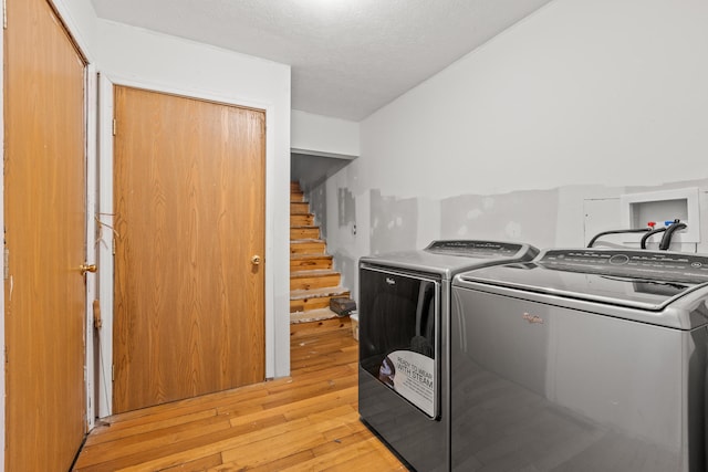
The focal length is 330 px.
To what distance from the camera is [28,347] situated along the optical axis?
1.10m

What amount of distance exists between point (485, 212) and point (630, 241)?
798mm

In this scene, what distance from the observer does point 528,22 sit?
184 centimetres

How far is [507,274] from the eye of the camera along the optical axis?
48.6 inches

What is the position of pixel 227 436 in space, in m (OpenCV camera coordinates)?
(-0.68, 1.08, 1.77)

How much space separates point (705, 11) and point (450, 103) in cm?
131

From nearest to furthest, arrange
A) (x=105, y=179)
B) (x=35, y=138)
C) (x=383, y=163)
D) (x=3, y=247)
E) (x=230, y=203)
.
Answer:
(x=3, y=247) → (x=35, y=138) → (x=105, y=179) → (x=230, y=203) → (x=383, y=163)

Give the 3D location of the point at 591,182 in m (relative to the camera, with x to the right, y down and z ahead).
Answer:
(1.15, -0.26, 1.59)

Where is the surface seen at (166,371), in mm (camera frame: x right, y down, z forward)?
(-1189, 863, 2084)

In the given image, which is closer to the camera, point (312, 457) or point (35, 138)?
point (35, 138)

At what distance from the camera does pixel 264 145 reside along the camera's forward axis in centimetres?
234

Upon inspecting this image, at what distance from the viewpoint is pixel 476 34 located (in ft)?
6.63

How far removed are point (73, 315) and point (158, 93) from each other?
136 centimetres

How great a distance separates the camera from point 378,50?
2201 millimetres

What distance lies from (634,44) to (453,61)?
3.69ft

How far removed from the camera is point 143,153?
2.01 metres

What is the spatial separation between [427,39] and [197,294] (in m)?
2.20

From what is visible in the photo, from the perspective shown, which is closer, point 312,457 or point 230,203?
point 312,457

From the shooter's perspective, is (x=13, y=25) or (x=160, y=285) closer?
(x=13, y=25)

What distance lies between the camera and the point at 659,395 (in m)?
0.77

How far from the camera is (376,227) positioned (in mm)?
3305

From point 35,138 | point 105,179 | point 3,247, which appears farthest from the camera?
point 105,179

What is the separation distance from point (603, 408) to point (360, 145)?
3120 mm
